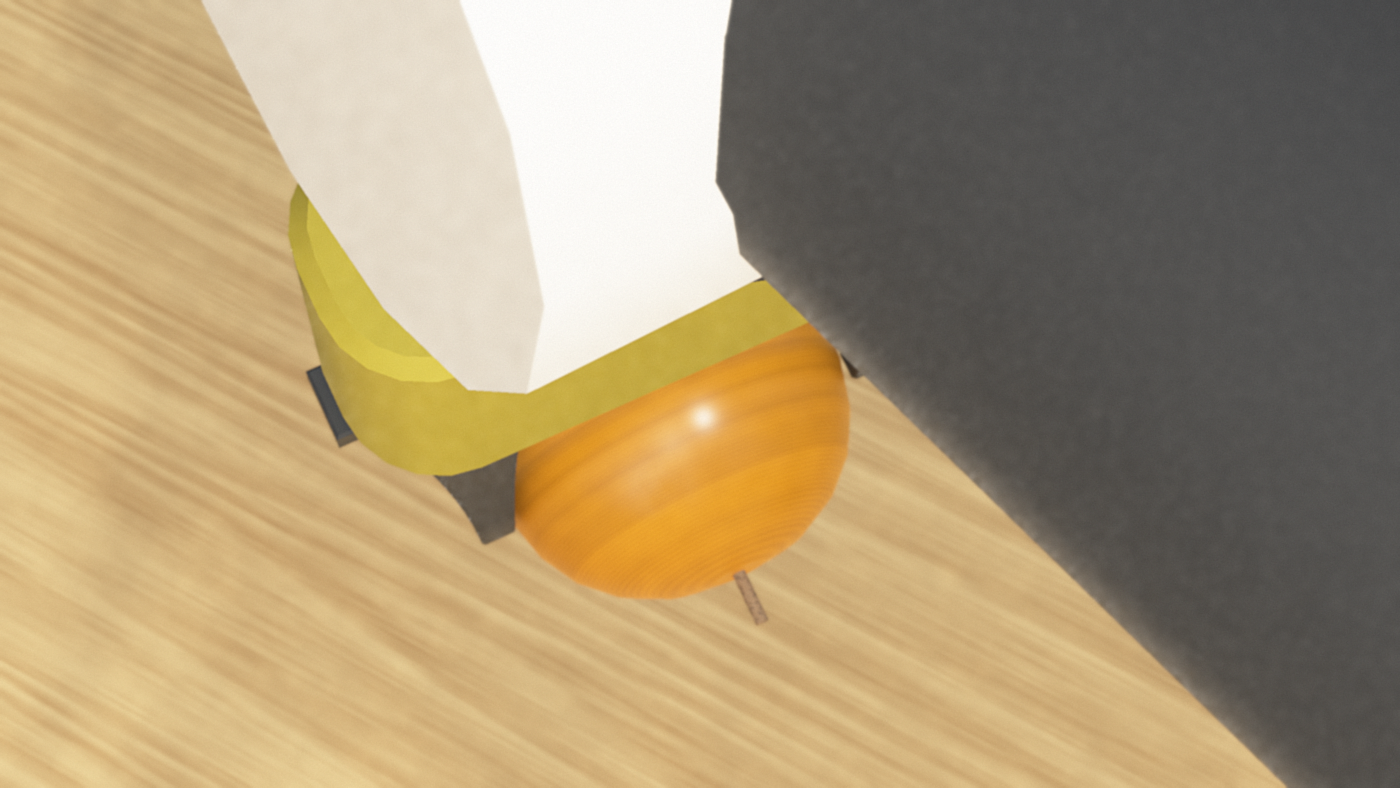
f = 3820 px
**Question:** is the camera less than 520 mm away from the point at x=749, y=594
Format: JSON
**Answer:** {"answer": false}

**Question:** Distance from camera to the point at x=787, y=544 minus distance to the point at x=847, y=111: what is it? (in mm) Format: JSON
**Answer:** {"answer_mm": 350}

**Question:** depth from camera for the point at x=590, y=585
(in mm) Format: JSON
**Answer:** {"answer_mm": 699}

